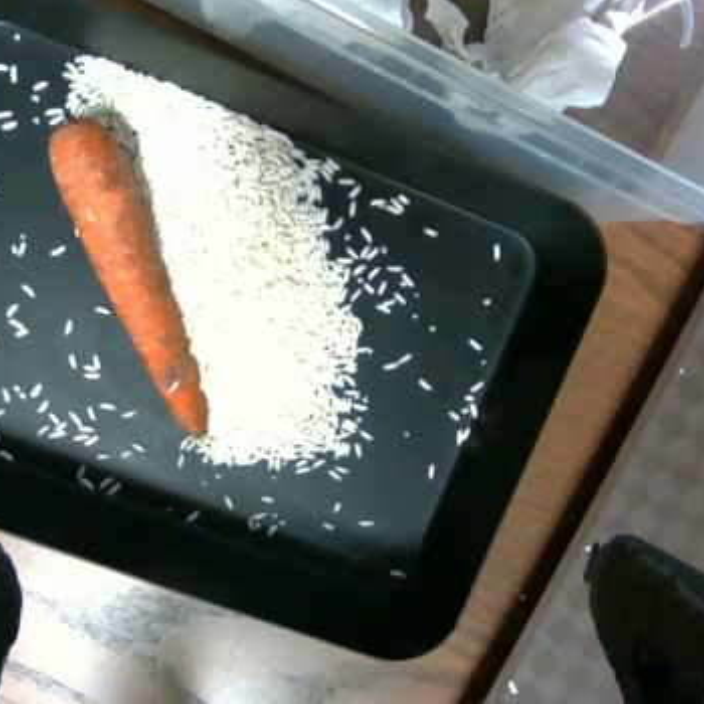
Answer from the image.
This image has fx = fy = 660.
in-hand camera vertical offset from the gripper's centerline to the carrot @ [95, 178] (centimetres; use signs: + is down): -2.2
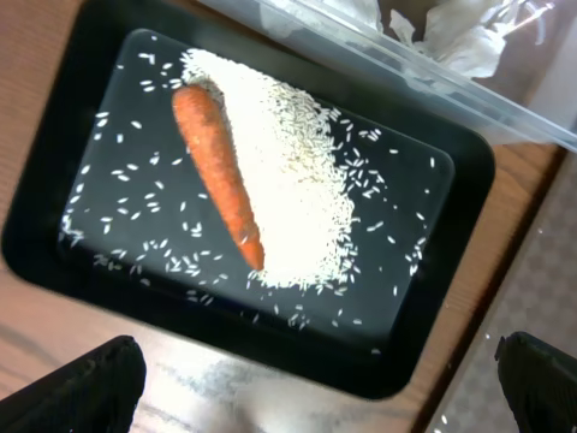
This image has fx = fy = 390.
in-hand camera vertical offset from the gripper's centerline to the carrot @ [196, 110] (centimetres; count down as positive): -2.5
